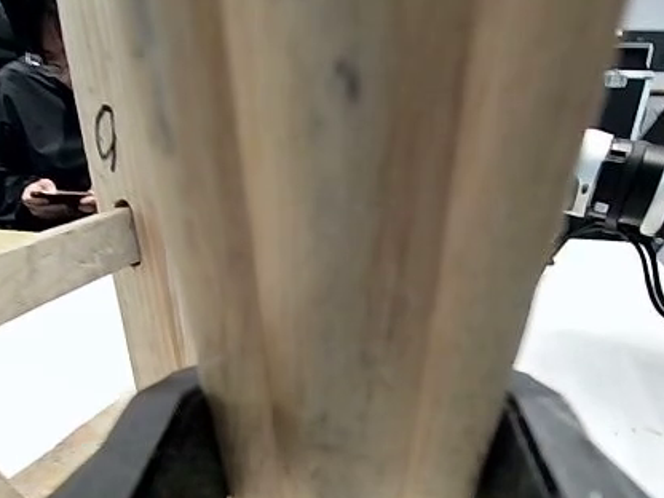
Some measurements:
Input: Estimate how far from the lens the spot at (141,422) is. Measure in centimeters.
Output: 6.6 centimeters
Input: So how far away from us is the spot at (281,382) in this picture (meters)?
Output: 0.064 meters
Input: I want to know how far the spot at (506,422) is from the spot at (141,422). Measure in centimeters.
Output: 5.2 centimeters
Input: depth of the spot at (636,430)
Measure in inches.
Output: 11.9 inches
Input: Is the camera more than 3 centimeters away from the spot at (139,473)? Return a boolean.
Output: true
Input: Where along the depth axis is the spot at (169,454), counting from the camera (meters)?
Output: 0.062 meters
